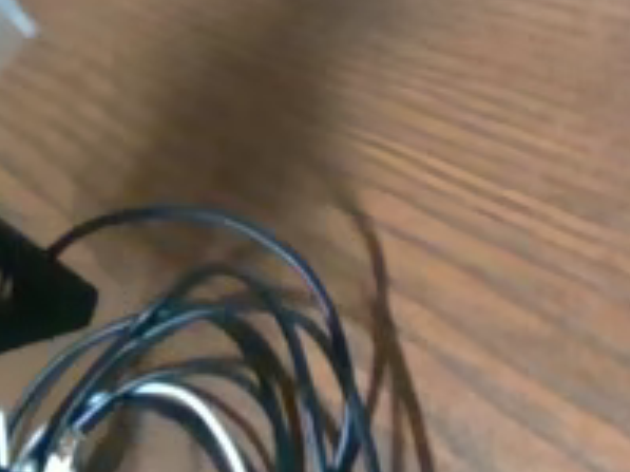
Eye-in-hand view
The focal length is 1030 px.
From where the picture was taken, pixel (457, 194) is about 36.1 centimetres away.
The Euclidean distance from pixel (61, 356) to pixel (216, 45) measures 14.6 centimetres.
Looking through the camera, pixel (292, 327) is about 37.2 centimetres away.
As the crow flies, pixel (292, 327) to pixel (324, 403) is 3.2 centimetres.
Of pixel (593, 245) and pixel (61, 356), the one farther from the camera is pixel (61, 356).
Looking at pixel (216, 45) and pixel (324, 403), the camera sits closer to pixel (324, 403).
